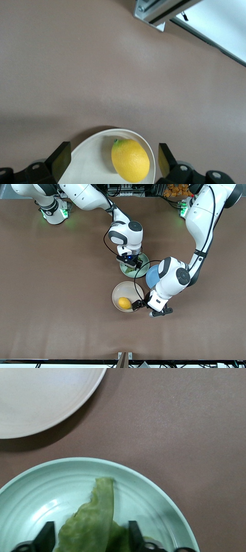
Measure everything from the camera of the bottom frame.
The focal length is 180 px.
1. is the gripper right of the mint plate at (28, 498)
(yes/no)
Yes.
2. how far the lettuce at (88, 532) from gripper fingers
1.9 centimeters.
